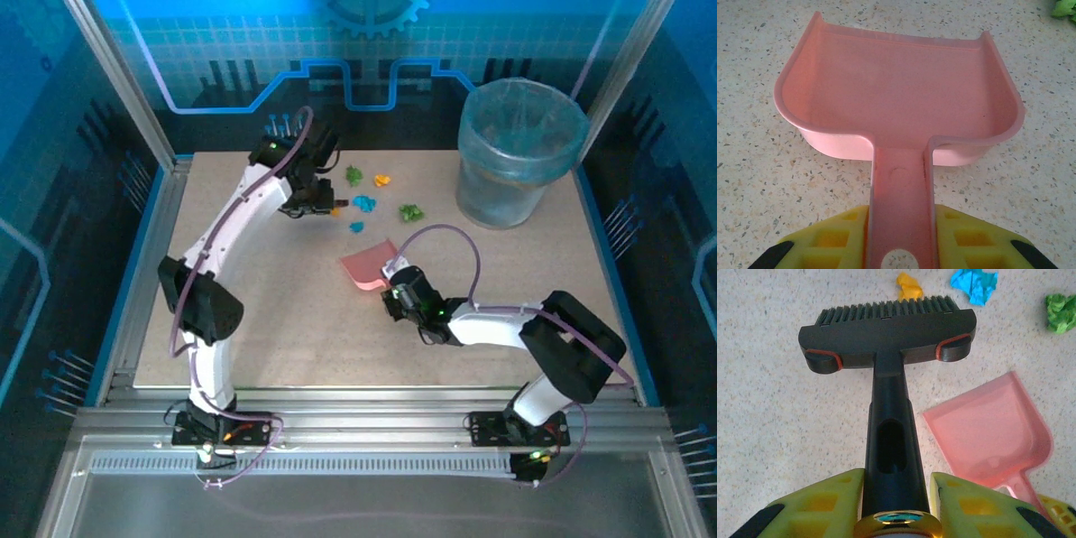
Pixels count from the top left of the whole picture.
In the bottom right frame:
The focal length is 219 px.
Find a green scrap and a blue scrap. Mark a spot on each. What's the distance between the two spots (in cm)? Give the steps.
Green scrap: at (1061, 312), depth ≈ 27.6 cm
Blue scrap: at (974, 284), depth ≈ 28.2 cm
Gap across the image ≈ 11.5 cm
Depth gap = 28.2 - 27.6 = 0.6 cm
Distance = sqrt(gap across the image^2 + depth gap^2) = sqrt(11.5^2 + 0.6^2) = 11.5 cm
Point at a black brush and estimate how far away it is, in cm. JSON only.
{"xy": [888, 331], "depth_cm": 15.6}
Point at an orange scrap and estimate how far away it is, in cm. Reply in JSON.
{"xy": [909, 286], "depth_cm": 28.3}
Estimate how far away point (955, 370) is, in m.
0.308
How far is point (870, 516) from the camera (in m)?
0.069
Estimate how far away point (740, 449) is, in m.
0.313
